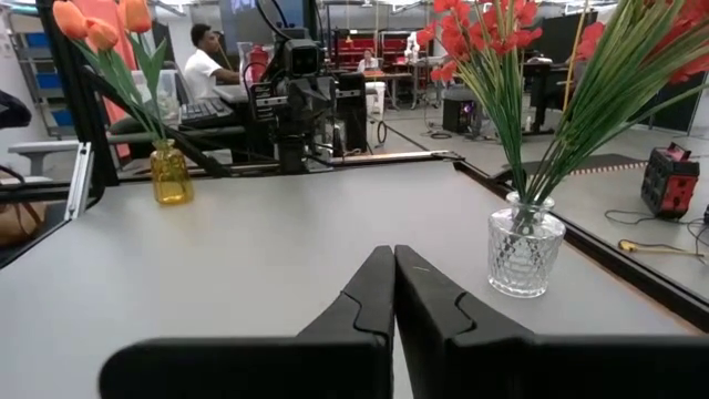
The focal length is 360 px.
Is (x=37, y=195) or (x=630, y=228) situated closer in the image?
(x=37, y=195)

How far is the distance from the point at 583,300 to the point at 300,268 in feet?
1.031

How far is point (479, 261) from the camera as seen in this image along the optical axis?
44.7cm

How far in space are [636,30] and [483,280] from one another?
271mm

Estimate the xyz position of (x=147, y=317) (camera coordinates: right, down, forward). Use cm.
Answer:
(-21.7, 11.7, 35.9)

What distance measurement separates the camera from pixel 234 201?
26.00 inches

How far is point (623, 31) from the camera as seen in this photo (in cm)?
25.6

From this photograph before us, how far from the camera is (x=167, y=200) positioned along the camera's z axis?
650mm

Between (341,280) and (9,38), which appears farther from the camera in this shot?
(9,38)

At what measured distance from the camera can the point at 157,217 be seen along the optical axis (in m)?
0.593

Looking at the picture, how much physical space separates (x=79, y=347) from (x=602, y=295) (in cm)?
52.2

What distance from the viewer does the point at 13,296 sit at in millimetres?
399

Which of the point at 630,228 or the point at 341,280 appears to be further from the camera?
the point at 630,228

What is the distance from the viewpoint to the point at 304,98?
0.555 m

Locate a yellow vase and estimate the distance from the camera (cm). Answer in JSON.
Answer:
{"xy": [170, 175], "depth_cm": 64.8}

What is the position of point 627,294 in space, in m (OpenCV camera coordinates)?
(0.286, 0.098, 0.379)

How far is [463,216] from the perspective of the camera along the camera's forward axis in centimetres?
57.0

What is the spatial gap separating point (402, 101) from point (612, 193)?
10.015 feet
